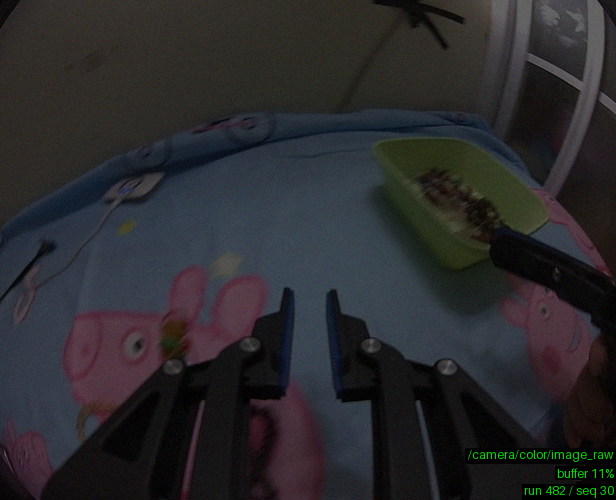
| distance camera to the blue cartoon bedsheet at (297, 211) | 24.9cm |
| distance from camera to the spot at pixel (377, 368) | 6.8cm |
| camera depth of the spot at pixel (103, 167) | 26.0cm |
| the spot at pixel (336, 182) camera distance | 28.1cm |
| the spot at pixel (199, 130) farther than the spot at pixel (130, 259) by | 8.2cm |
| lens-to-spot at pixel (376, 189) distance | 27.3cm |
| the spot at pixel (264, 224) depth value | 23.6cm |
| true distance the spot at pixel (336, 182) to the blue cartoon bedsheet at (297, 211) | 6.7cm |
